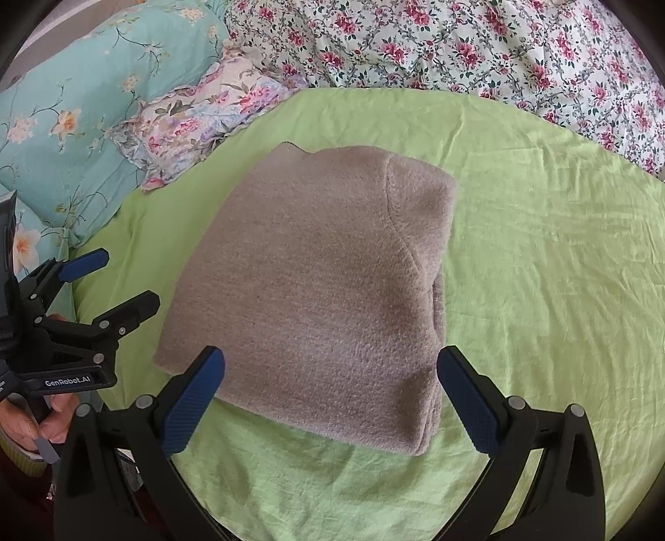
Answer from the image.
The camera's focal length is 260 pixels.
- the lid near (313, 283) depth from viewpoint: not in frame
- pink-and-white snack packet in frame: N
- pixel of the green sheet: (540, 271)
